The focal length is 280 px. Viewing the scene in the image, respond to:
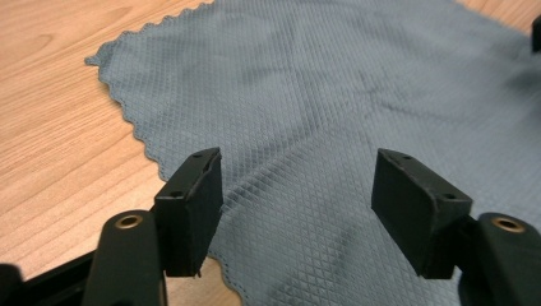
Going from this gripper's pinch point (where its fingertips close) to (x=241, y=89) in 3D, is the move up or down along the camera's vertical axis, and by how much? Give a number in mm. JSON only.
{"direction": "up", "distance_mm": 43}

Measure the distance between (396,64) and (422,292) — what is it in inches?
4.99

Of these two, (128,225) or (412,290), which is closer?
(128,225)

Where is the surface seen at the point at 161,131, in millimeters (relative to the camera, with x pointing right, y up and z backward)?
(-54, 11, -137)

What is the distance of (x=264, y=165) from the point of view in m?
0.129

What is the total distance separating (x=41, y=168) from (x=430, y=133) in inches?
7.40

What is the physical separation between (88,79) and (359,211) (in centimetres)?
15.8

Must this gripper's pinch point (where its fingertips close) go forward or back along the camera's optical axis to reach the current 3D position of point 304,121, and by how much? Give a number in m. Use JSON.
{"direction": "forward", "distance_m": 0.030}

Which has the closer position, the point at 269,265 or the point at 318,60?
the point at 269,265

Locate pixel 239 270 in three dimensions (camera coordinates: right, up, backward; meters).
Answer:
(-0.012, -0.045, -0.106)

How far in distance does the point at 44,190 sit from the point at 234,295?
0.094m

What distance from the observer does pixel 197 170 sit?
0.266 ft

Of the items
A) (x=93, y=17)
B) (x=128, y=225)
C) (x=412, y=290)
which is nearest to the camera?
(x=128, y=225)

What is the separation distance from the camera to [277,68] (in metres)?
0.162

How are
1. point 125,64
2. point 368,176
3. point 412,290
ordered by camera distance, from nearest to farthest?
point 412,290 → point 368,176 → point 125,64

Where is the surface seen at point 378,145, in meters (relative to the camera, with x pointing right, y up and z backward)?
(0.053, 0.004, -0.137)

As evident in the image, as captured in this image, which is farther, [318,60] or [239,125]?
[318,60]

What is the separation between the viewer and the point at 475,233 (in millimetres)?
61

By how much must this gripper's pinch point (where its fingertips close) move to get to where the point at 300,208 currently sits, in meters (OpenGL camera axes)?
(0.003, -0.016, -0.006)

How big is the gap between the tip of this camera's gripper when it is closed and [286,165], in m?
0.017

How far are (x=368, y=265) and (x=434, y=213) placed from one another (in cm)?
5.3

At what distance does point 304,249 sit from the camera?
11.1 centimetres

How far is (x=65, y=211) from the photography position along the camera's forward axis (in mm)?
115

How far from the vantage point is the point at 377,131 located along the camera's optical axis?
142mm

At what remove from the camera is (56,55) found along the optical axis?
161 millimetres

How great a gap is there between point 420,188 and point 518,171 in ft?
0.341

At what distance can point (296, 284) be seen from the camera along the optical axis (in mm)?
104
